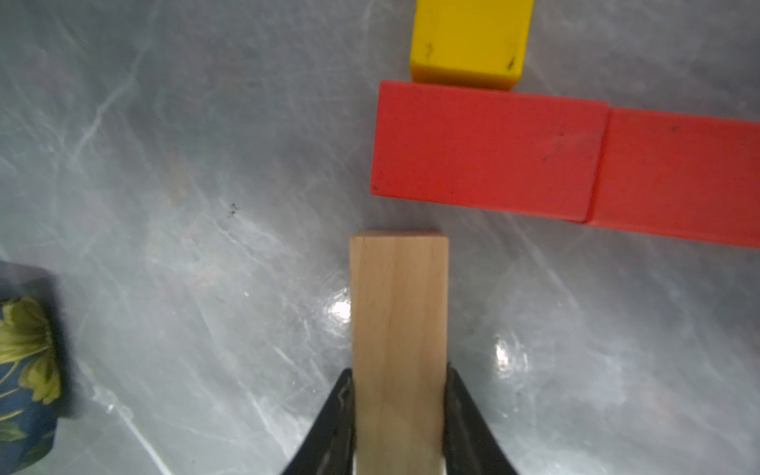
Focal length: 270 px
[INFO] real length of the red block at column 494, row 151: 59mm
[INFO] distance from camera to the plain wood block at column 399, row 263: 77mm
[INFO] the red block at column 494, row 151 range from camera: 71mm
